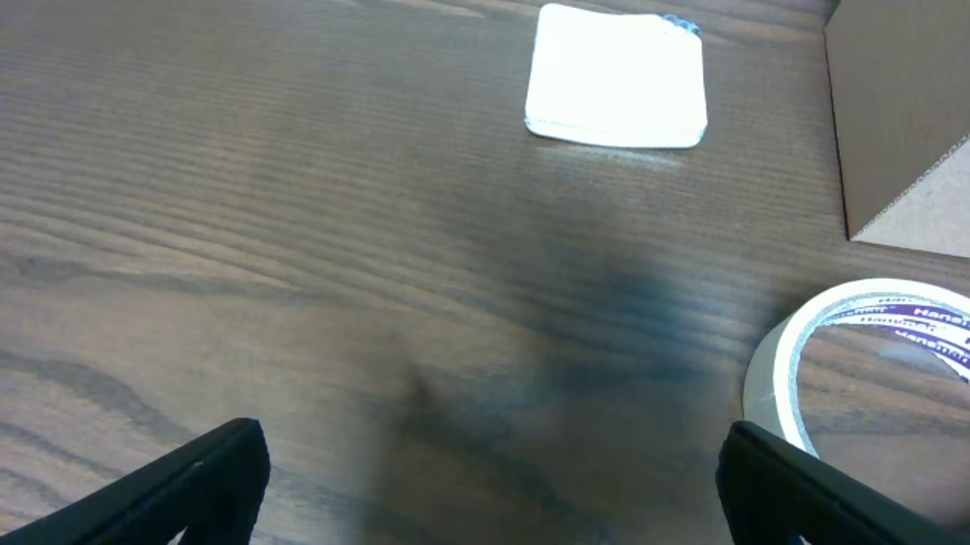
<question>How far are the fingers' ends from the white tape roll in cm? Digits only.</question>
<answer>16.2</answer>
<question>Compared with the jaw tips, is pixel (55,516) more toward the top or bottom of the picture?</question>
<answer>bottom</answer>
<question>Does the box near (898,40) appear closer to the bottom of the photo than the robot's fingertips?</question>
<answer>no</answer>
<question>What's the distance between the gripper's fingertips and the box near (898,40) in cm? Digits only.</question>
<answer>22.8</answer>
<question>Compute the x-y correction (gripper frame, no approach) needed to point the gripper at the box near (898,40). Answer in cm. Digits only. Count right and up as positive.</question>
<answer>(16.2, 7.0)</answer>
